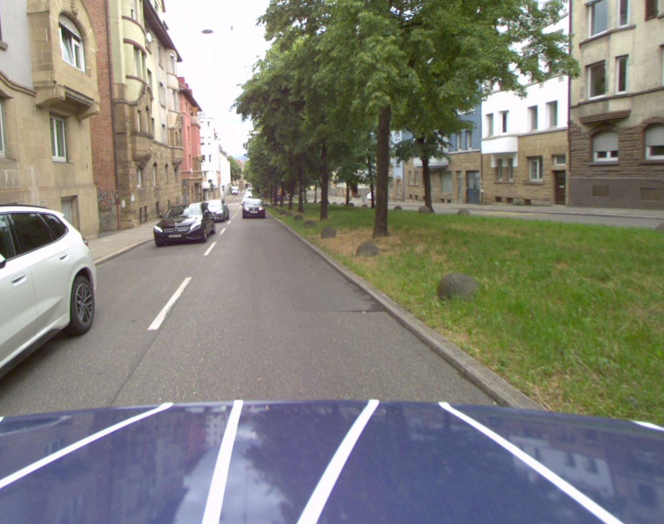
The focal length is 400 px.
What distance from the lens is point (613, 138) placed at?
22.6 m

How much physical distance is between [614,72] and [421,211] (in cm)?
1613

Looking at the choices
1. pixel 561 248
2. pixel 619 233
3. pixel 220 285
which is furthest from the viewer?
pixel 619 233

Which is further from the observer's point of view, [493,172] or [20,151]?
[493,172]

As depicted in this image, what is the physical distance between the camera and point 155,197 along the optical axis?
2551 cm

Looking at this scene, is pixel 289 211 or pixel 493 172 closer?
pixel 289 211

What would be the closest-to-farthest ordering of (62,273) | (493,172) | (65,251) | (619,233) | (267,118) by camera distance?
(62,273)
(65,251)
(619,233)
(267,118)
(493,172)

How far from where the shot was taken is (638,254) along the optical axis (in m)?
6.06

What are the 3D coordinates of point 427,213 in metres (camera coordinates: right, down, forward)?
(2.62, -1.49, 12.68)

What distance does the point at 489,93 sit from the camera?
29462 millimetres

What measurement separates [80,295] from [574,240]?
7167 millimetres

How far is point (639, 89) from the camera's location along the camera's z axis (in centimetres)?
2101

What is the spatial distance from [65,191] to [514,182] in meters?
27.7

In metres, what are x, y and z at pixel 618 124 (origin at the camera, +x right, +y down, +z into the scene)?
(13.29, -6.85, 22.34)

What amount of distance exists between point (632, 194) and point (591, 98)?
512 cm

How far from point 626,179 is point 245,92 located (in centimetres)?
1847

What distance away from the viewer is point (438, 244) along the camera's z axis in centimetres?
760

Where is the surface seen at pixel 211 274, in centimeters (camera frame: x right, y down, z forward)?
(-262, 29, 835)

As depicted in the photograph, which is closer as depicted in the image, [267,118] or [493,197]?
[267,118]

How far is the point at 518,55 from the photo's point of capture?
26.6 ft

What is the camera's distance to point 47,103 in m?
10.3

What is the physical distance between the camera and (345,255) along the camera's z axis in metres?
7.21

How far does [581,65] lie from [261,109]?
18080 mm
